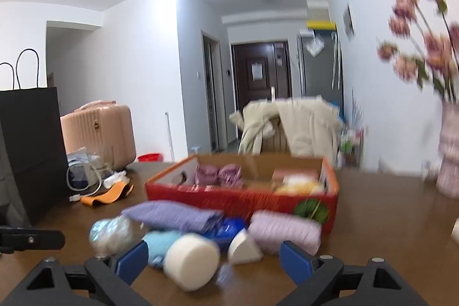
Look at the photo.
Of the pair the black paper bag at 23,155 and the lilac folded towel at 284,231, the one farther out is the black paper bag.
